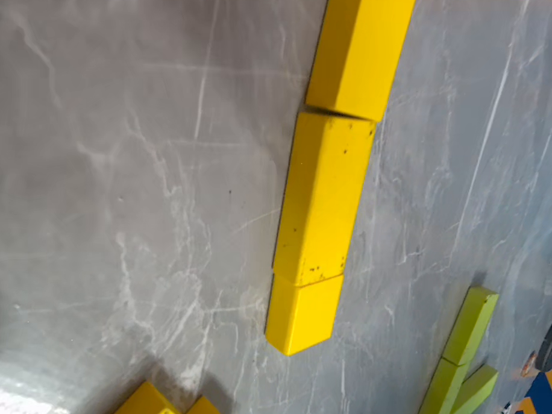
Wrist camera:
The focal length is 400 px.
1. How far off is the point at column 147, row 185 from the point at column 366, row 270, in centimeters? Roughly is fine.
14
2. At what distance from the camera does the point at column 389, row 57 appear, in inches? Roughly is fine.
6
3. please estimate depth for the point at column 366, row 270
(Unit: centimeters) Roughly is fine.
22
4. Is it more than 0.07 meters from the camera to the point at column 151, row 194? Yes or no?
Yes.
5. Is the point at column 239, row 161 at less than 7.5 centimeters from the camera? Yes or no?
No.
